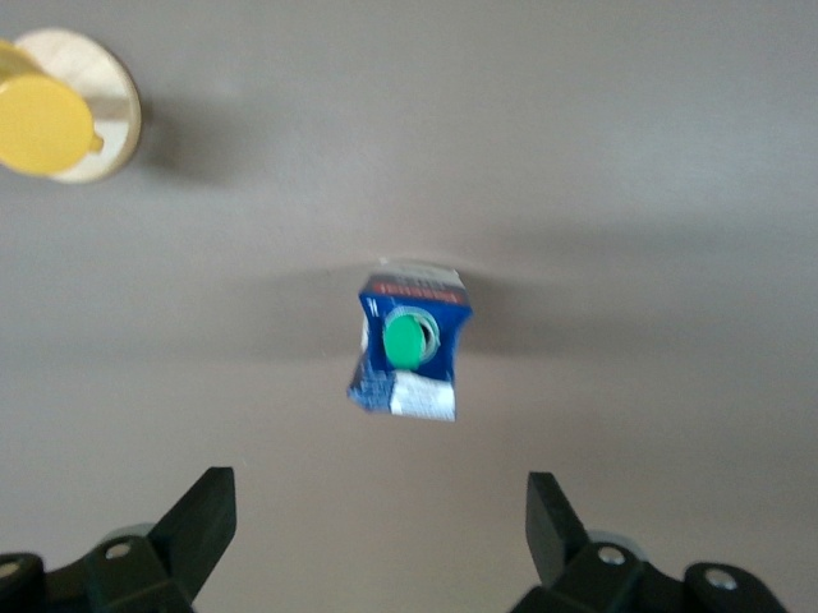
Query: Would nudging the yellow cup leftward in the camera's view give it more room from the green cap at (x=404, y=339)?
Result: yes
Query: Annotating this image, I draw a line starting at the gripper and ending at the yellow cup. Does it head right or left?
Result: left
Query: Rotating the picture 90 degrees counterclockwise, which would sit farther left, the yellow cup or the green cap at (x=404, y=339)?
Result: the yellow cup
